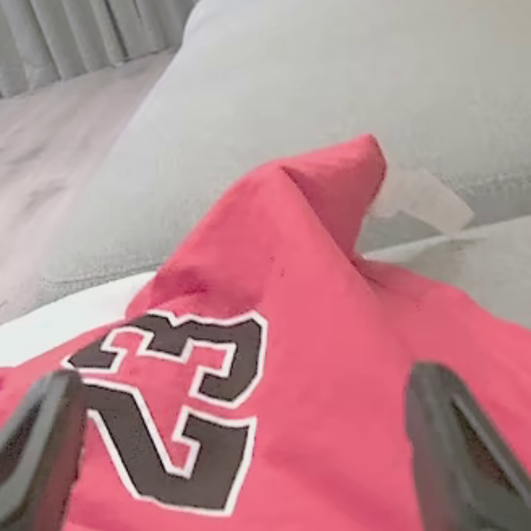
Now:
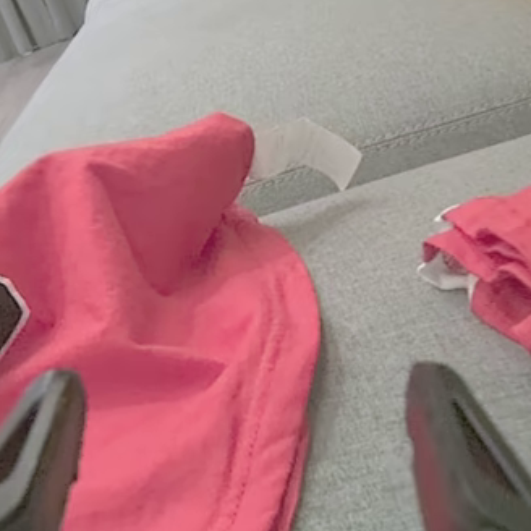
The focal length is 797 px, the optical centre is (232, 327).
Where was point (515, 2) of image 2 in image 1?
out of view
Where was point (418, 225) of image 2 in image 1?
out of view
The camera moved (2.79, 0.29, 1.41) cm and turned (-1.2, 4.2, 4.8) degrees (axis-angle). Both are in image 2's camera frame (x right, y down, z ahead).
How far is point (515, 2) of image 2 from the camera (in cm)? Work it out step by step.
Same point in image 1: out of view, so can't triangulate
Depth ≈ 64.5 cm
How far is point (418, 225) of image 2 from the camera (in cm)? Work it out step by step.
Same point in image 1: out of view, so can't triangulate
Depth ≈ 32.5 cm
